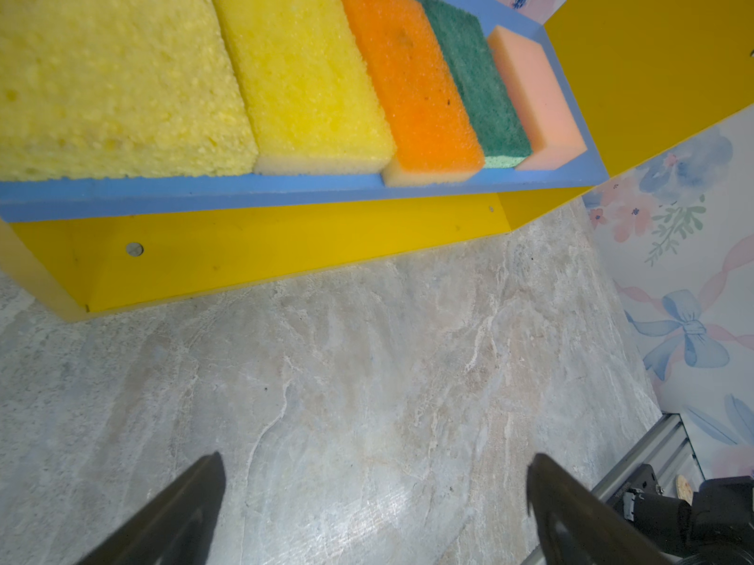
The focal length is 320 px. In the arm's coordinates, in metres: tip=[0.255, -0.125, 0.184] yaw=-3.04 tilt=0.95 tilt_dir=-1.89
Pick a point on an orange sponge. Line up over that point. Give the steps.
Orange sponge: pixel (440, 151)
Going straight down, the gripper lands at: (253, 442)
Offset right in the picture: about 0.051 m
Offset up in the picture: about 0.146 m
Picture right, in the arm's axes = (cos(yaw), sin(yaw)) = (cos(-3.04), sin(-3.04)) = (-0.995, -0.101)
Picture up, in the arm's axes = (-sin(yaw), cos(yaw)) = (0.101, -0.995)
Move = offset right * picture right + offset up * picture up = 0.051 * (-0.995, -0.101) + 0.146 * (0.101, -0.995) = (-0.036, -0.150) m
Target = tip + move = (0.255, -0.125) + (-0.036, -0.150) = (0.219, -0.275) m
Distance to move = sqrt((-0.036)^2 + (-0.150)^2) = 0.154 m
Lined up already (within 0.02 m)? 0.154 >= 0.02, so no
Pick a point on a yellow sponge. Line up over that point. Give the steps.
Yellow sponge: pixel (317, 118)
Going straight down, the gripper lands at: (253, 442)
Offset right in the picture: about -0.021 m (measured parallel to the ground, though from here the point appears right of the landing spot)
Offset up in the picture: about 0.130 m
Picture right, in the arm's axes = (cos(yaw), sin(yaw)) = (cos(-3.04), sin(-3.04)) = (-0.995, -0.101)
Picture up, in the arm's axes = (-sin(yaw), cos(yaw)) = (0.101, -0.995)
Move = offset right * picture right + offset up * picture up = -0.021 * (-0.995, -0.101) + 0.130 * (0.101, -0.995) = (0.034, -0.127) m
Target = tip + move = (0.255, -0.125) + (0.034, -0.127) = (0.289, -0.252) m
Distance to move = sqrt(0.034^2 + (-0.127)^2) = 0.131 m
Lined up already (within 0.02 m)? 0.131 >= 0.02, so no
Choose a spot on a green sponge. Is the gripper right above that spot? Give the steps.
Green sponge: pixel (503, 138)
Going straight down, the gripper lands at: (253, 442)
Offset right in the picture: about 0.111 m
Offset up in the picture: about 0.185 m
Picture right, in the arm's axes = (cos(yaw), sin(yaw)) = (cos(-3.04), sin(-3.04)) = (-0.995, -0.101)
Picture up, in the arm's axes = (-sin(yaw), cos(yaw)) = (0.101, -0.995)
Move = offset right * picture right + offset up * picture up = 0.111 * (-0.995, -0.101) + 0.185 * (0.101, -0.995) = (-0.092, -0.195) m
Target = tip + move = (0.255, -0.125) + (-0.092, -0.195) = (0.163, -0.320) m
Distance to move = sqrt((-0.092)^2 + (-0.195)^2) = 0.216 m
Lined up (within 0.02 m)? 0.216 >= 0.02, so no
